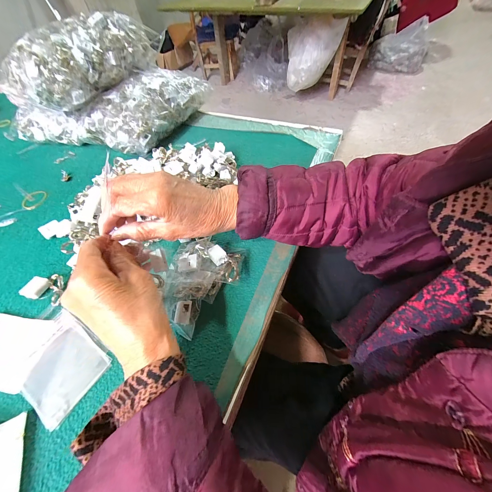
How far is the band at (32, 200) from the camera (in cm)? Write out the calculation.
Edges: (21, 203), (47, 196)
Physical size ≈ 5.0 cm
Size in pixels = √((47 − 21)² + (203 − 196)²) = 27 px
Focal length ≈ 230 px
Distance = focal length × physical size / size in pixels = 230 × 5.0 / 27 = 42.6 cm
